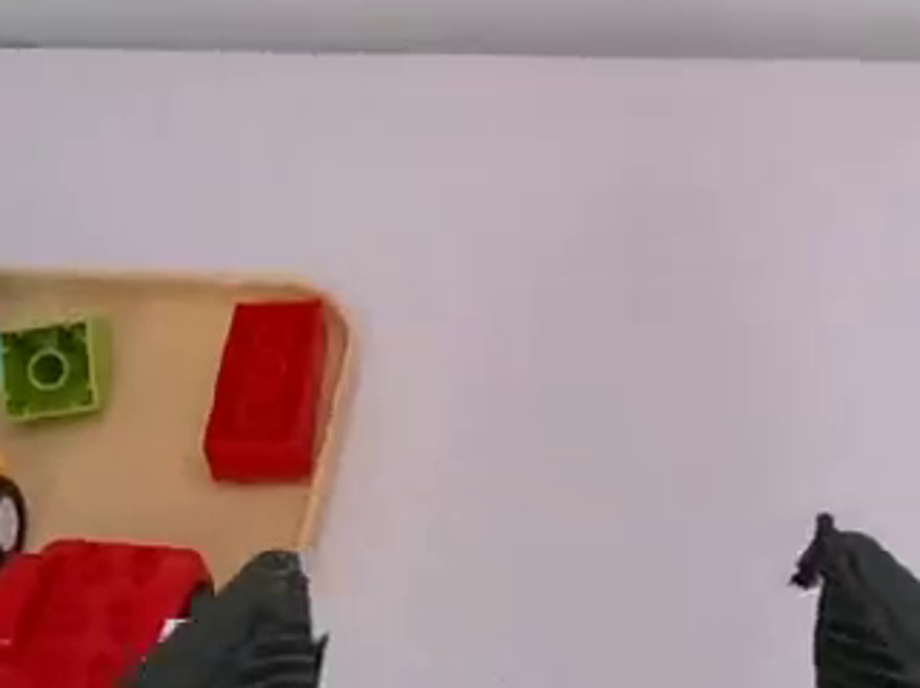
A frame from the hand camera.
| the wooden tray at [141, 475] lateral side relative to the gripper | Left |
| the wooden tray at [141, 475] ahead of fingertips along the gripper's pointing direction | 22.6cm |
